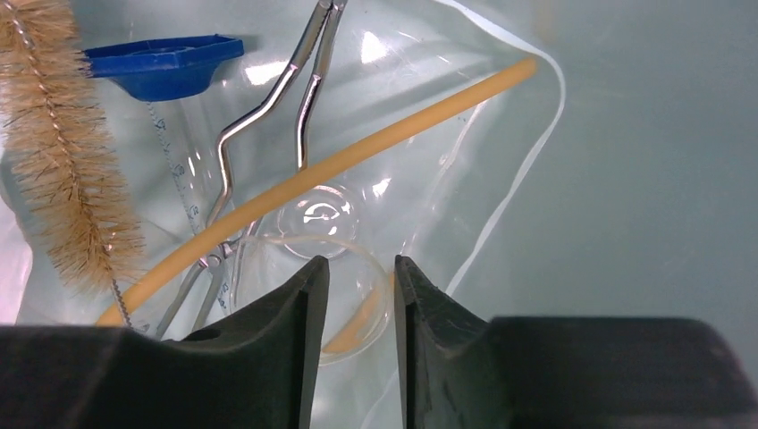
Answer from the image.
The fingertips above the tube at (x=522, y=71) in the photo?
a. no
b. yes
a
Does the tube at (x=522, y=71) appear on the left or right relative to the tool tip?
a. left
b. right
b
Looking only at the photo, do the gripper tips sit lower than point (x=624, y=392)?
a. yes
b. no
b
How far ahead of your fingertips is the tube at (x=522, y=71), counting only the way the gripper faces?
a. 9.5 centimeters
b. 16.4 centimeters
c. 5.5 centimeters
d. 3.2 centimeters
c
